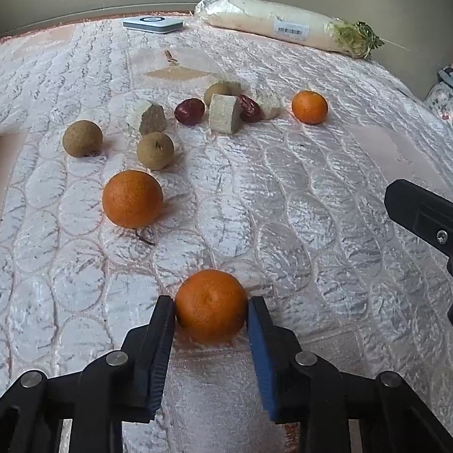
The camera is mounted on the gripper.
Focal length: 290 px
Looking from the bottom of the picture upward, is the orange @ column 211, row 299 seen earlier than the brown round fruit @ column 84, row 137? Yes
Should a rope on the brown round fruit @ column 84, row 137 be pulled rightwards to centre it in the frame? Yes
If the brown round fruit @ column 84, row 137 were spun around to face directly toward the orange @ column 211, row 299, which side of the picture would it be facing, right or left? Right
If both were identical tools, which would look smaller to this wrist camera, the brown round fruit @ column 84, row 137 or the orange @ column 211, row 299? The brown round fruit
